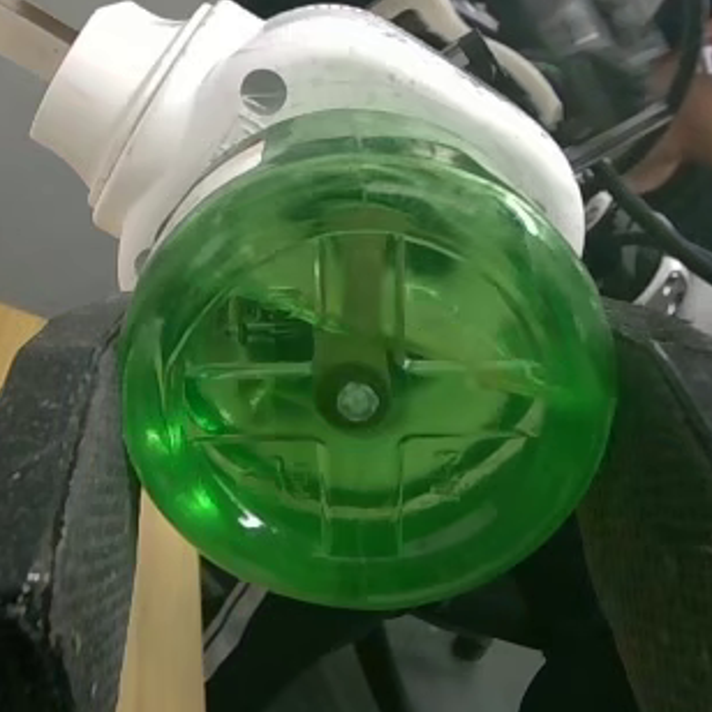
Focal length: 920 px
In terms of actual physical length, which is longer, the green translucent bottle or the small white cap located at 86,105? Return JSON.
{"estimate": "green translucent bottle"}

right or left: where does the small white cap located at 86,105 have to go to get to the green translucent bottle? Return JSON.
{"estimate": "right"}

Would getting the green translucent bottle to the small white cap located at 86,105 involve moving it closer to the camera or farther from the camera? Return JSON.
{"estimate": "farther"}

